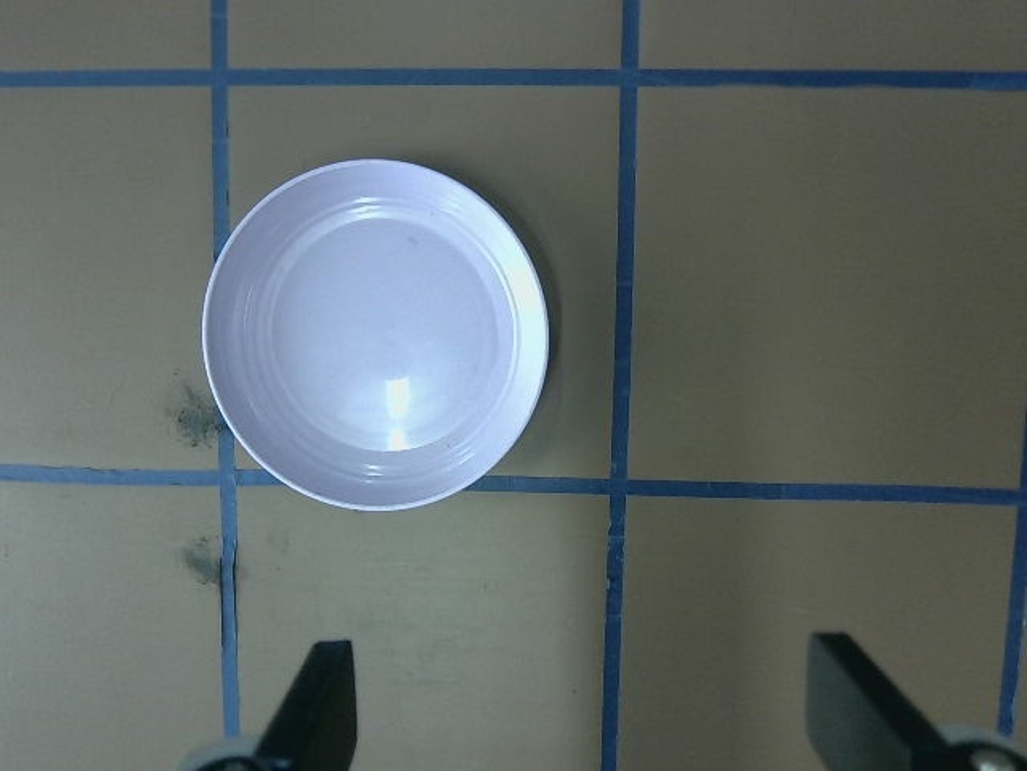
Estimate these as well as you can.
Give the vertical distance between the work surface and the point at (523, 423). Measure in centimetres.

2.4 centimetres.

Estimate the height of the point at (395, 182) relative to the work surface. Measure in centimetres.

1.5 centimetres.

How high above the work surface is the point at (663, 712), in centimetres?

0.0 centimetres.

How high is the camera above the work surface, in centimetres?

44.4 centimetres.

